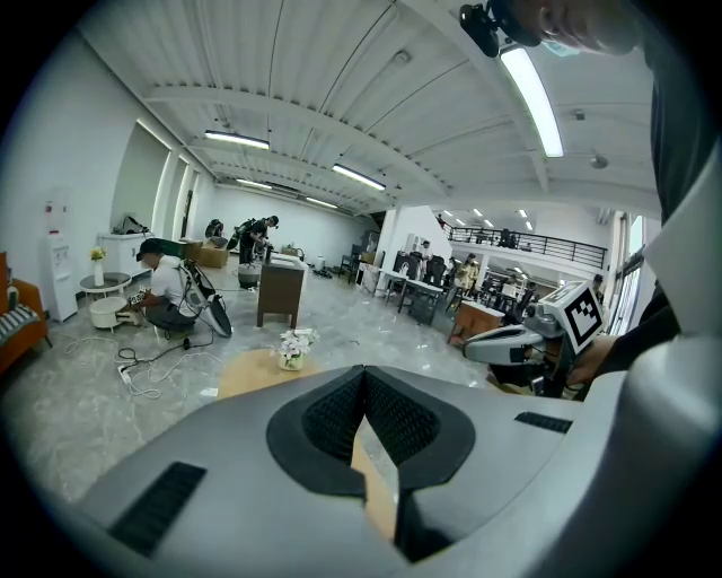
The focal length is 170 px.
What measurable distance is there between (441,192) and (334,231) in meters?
3.79

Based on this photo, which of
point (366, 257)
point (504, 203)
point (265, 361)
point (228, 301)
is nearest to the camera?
point (265, 361)

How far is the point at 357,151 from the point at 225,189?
510.7 cm

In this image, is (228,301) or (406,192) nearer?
(228,301)

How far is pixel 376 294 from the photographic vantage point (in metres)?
4.92

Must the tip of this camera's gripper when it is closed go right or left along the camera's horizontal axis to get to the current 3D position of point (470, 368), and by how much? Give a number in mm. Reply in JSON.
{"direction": "right", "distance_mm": 1517}

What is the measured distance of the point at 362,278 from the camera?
17.351ft

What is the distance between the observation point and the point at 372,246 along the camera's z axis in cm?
584.0

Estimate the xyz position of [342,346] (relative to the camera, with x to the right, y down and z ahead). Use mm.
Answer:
(-228, 738, 1966)

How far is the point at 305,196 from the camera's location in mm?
5486

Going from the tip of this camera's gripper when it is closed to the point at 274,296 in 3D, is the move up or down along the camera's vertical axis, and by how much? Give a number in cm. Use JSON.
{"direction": "down", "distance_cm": 8.0}

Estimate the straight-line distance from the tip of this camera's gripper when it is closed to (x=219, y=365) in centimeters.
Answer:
167.2

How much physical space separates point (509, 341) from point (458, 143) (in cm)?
299.4

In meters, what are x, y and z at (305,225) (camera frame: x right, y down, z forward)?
(-1.968, -2.093, 5.611)

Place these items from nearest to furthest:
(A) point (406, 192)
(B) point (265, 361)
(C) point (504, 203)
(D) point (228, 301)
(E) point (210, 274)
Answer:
(B) point (265, 361)
(D) point (228, 301)
(C) point (504, 203)
(E) point (210, 274)
(A) point (406, 192)

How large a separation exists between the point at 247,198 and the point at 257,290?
13.924 feet

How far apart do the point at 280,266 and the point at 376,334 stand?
162.6cm

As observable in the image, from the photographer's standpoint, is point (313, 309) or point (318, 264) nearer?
point (313, 309)

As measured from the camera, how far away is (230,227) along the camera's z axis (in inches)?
193.89

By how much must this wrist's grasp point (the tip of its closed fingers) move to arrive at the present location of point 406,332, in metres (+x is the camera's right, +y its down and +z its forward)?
(0.774, 0.770, 2.704)

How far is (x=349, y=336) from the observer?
87.62 inches

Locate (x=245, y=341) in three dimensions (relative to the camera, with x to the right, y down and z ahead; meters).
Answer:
(-1.204, 0.591, 1.516)

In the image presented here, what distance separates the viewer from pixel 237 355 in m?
1.30

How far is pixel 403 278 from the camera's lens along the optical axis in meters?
4.02

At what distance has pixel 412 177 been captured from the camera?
11.108 feet

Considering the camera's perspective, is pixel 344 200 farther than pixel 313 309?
Yes

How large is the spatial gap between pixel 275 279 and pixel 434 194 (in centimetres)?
410.1
